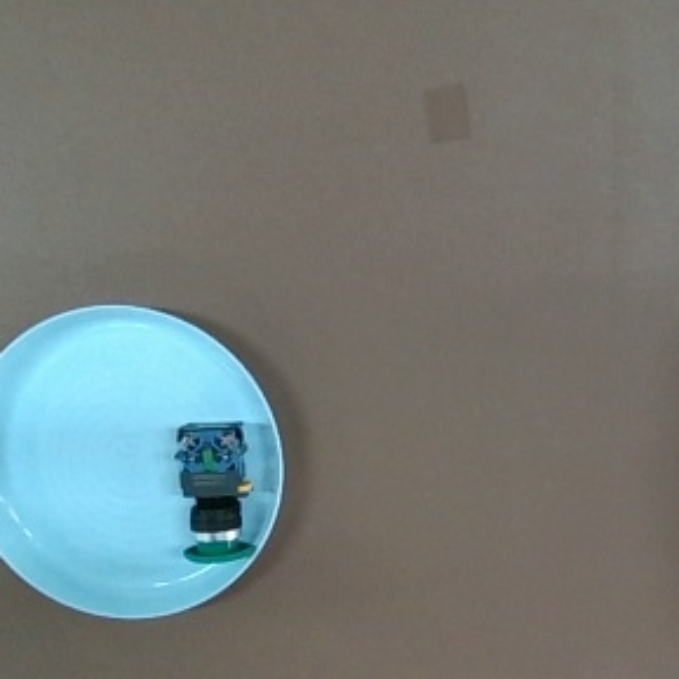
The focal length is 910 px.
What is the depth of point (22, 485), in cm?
53.4
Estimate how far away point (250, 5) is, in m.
0.488
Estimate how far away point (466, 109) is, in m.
0.498
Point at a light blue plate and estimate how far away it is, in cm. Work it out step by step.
Position in the image: (76, 417)
Edge pixels: (123, 306), (123, 616)
Size in the image = 616 - 306 = 310 px
True size: about 18.2 cm
Depth = focal length * true size / size in the image = 910 * 18.2 / 310 = 53.4 cm
